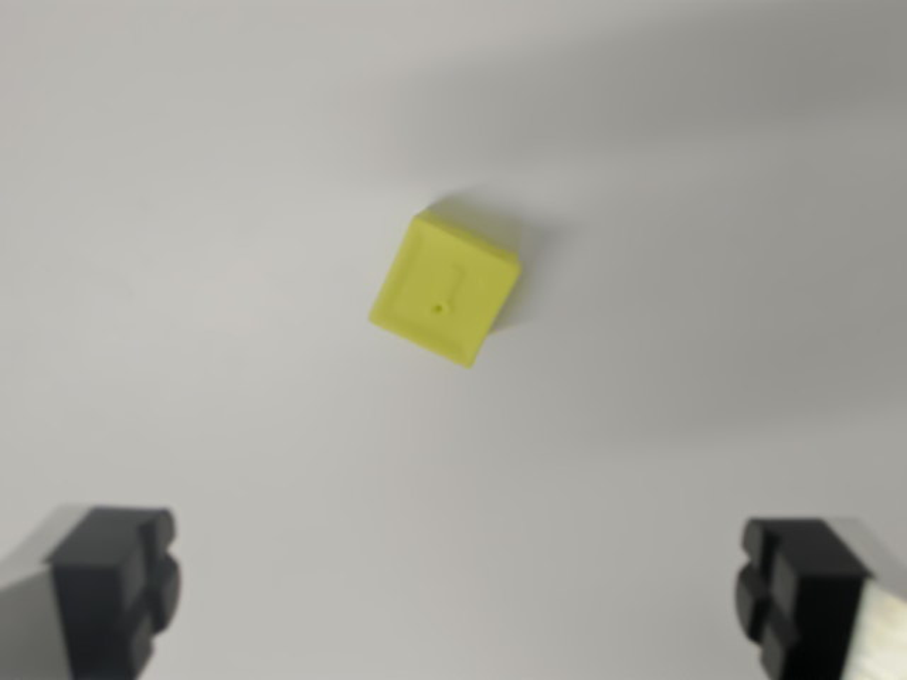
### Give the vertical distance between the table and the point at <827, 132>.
Its height is 0.0 inches.

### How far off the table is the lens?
The camera is at 14.6 inches.

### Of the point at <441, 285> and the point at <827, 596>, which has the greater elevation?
It's the point at <827, 596>.

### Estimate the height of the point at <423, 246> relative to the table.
It's 2.0 inches up.

